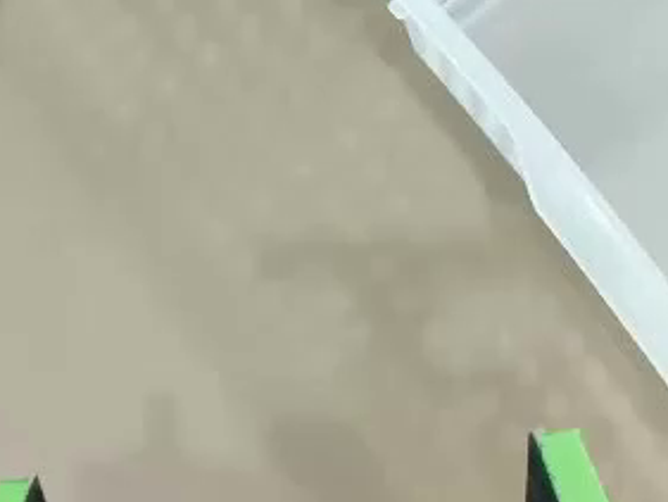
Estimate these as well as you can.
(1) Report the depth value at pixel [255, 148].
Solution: about 252 mm
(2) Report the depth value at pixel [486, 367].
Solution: about 241 mm
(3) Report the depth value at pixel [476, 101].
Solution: about 210 mm
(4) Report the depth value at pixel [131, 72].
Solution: about 257 mm
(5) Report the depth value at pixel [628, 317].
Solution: about 174 mm
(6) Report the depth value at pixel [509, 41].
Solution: about 245 mm
